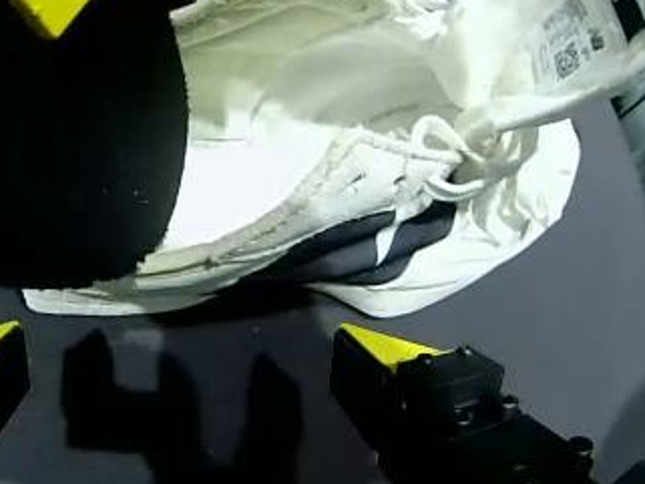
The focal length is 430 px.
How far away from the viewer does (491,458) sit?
65 millimetres

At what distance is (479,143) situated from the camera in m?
0.12

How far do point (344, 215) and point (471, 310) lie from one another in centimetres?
13.4

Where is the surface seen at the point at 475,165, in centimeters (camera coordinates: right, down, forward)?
(4.8, -2.1, 12.3)

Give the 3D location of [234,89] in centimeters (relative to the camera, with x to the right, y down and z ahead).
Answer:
(-3.1, -5.6, 14.7)

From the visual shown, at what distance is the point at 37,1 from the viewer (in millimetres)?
38

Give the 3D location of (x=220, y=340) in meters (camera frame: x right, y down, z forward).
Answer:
(-0.042, 0.043, 0.176)

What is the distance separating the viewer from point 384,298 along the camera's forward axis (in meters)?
0.18

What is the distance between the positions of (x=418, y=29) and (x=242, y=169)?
89mm

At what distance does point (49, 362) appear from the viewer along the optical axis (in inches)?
5.94

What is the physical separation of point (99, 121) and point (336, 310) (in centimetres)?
14.9

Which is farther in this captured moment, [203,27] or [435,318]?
[435,318]

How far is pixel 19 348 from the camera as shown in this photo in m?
0.08

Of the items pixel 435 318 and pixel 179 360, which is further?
pixel 435 318

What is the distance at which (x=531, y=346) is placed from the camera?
0.22 m

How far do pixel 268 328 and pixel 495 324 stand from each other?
0.405 feet

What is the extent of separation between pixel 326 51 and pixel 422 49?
3.3 centimetres

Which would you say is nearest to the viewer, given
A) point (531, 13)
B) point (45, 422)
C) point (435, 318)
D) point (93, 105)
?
point (93, 105)

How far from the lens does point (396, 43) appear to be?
129 millimetres

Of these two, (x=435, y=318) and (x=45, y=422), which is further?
(x=435, y=318)

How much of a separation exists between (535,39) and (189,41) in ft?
0.36

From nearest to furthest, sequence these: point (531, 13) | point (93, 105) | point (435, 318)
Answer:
1. point (93, 105)
2. point (531, 13)
3. point (435, 318)

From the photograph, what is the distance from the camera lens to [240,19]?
113mm
